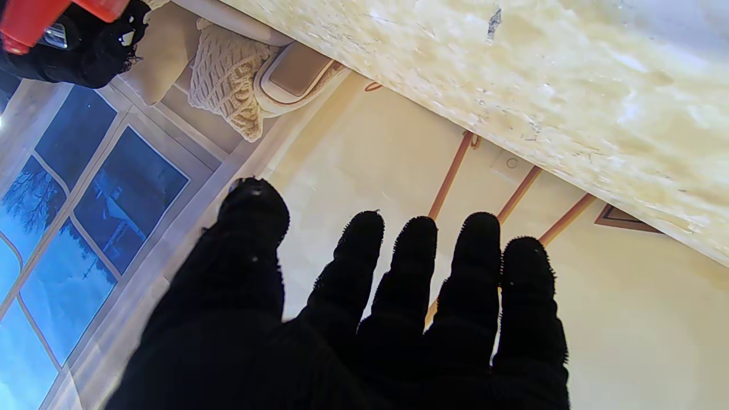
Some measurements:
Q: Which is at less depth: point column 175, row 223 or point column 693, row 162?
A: point column 693, row 162
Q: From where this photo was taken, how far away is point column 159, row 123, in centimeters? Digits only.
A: 56.9
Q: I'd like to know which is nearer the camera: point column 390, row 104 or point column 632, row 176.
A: point column 632, row 176
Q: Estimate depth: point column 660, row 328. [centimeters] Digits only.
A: 34.3
